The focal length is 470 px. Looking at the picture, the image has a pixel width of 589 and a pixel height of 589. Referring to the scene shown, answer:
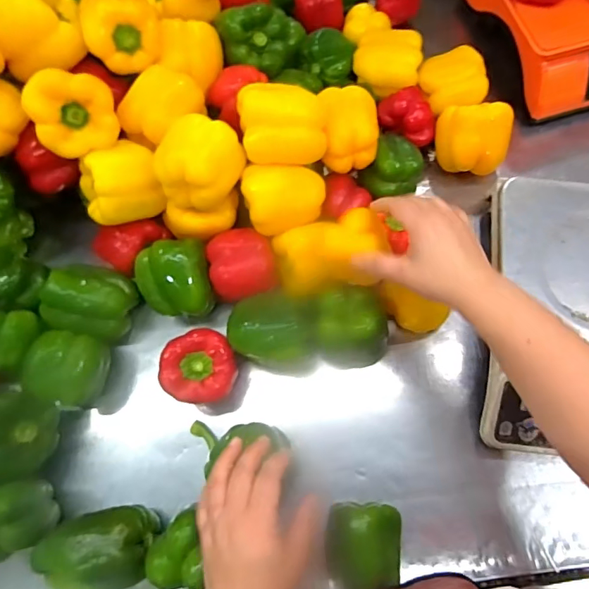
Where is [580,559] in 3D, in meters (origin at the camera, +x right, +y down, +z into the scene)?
(0.312, 0.289, 0.479)

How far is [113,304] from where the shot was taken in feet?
1.89

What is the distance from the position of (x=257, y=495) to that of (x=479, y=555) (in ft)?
0.91

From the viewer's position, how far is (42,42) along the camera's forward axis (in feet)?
1.79

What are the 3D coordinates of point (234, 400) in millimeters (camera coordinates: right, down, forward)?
(-72, 131, 595)

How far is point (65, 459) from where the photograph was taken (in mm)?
572

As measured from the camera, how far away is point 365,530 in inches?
17.64

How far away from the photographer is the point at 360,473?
1.729ft

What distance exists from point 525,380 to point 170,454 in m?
0.40

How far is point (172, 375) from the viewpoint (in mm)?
529

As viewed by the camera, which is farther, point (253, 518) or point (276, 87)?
point (276, 87)

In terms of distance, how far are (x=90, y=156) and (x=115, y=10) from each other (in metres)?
0.15

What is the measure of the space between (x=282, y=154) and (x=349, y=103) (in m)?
0.10

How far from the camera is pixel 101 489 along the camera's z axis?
1.863ft

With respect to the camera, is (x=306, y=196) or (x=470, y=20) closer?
(x=306, y=196)

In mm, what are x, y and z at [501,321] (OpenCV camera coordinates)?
(171, 22, 370)

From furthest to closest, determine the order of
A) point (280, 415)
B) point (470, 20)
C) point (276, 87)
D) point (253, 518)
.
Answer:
point (470, 20) → point (280, 415) → point (276, 87) → point (253, 518)

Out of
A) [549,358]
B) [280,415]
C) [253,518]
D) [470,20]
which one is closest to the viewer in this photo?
[549,358]

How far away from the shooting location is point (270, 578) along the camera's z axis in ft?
1.24

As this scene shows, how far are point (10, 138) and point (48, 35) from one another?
118 mm

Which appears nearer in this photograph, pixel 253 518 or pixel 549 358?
pixel 549 358

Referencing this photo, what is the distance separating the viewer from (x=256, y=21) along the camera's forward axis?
600mm

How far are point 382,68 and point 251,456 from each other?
52.7cm
